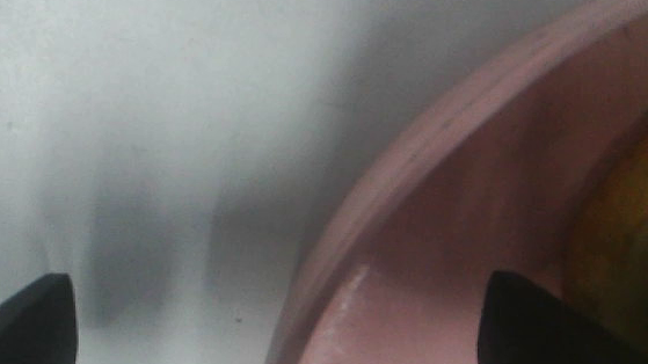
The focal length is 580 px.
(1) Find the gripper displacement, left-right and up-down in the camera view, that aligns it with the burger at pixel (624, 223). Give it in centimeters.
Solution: 7cm right, 2cm up
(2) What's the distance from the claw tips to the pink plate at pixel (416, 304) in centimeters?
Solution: 3cm
